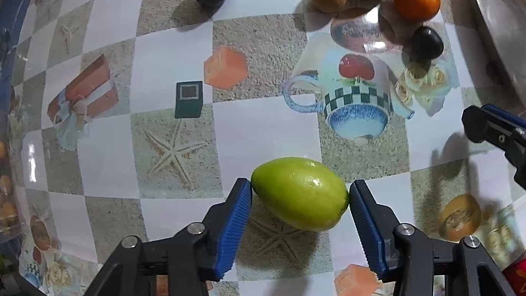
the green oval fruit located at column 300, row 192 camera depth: 4.2 in
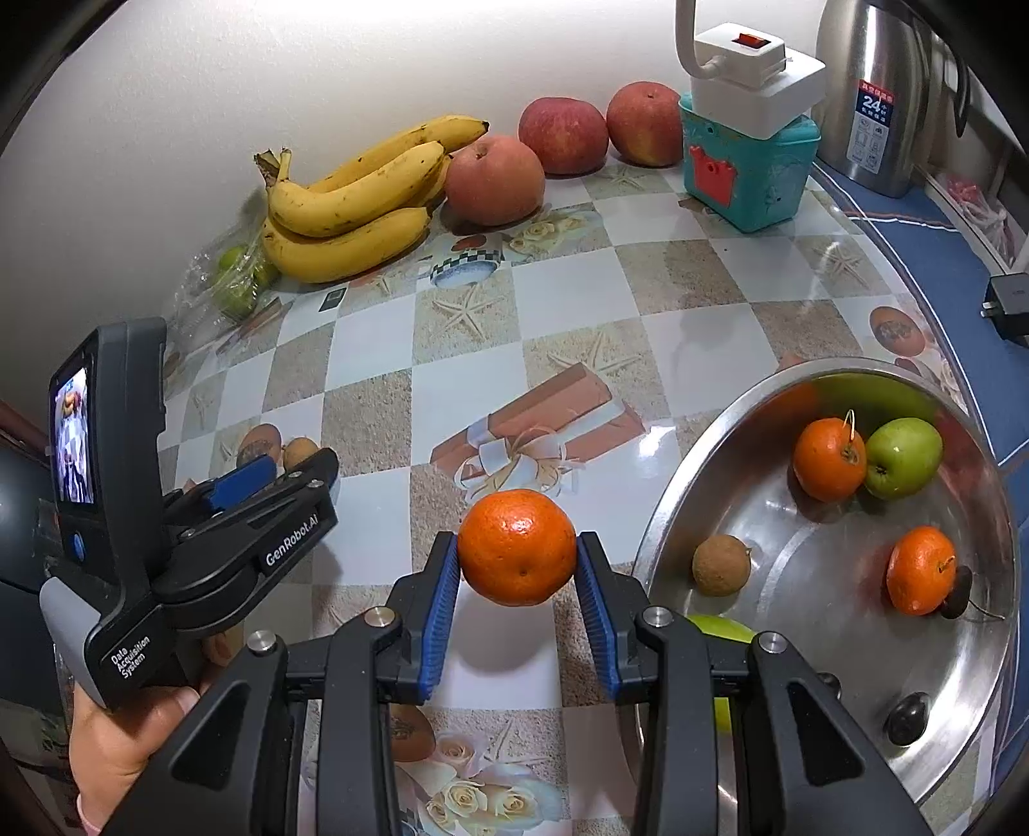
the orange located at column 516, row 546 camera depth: 4.2 in
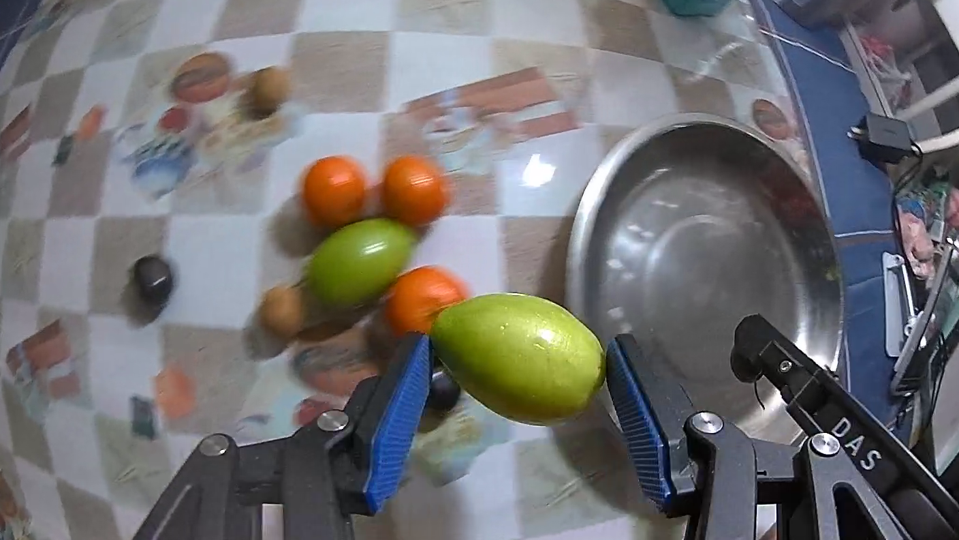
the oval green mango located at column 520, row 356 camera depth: 4.2 in
